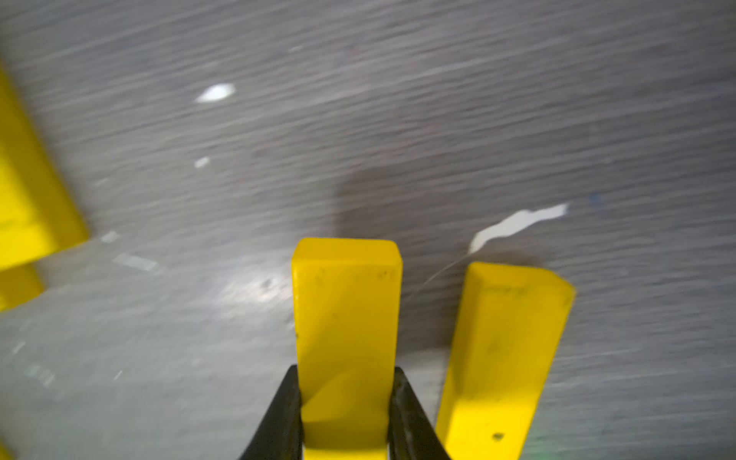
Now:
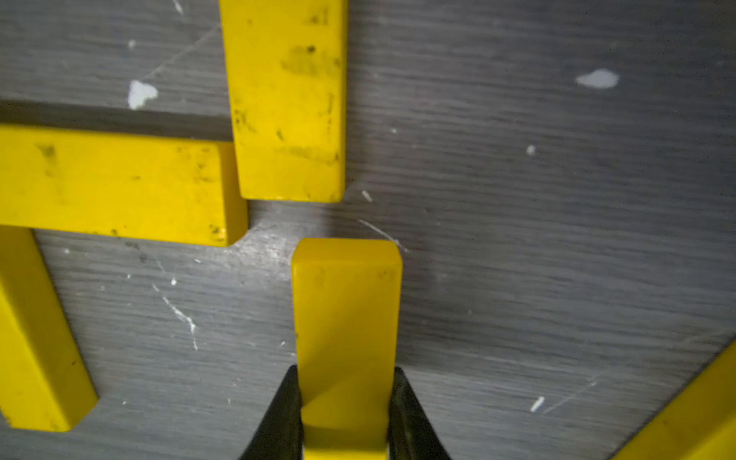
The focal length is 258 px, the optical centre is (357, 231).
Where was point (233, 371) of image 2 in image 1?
[100, 411]
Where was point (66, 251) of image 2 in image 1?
out of view
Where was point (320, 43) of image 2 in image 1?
out of view
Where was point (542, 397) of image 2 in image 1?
hidden
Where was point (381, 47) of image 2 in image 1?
[60, 127]
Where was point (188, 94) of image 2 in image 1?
out of view
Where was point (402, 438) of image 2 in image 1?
on the gripper
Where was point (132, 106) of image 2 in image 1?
out of view
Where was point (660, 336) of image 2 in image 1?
hidden
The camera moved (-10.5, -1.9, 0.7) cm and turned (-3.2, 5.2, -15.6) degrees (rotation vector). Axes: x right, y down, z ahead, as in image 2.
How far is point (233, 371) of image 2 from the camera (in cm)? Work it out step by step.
Same point in image 1: (100, 411)
Lens distortion: small, but non-square pixels can throw off triangulation
Depth by eye ≈ 11.5 cm
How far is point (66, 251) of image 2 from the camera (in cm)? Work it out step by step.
Same point in image 1: out of view, so can't triangulate
Depth by eye ≈ 10.1 cm
